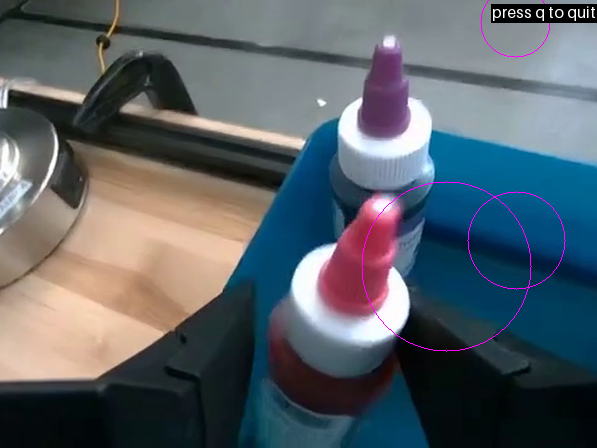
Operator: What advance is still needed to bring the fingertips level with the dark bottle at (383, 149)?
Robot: approx. 0.8 in
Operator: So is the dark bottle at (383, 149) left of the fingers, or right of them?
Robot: right
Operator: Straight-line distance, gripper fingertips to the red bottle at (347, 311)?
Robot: approx. 1.2 in
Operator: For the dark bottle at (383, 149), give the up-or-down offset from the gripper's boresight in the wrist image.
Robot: 1.4 in up
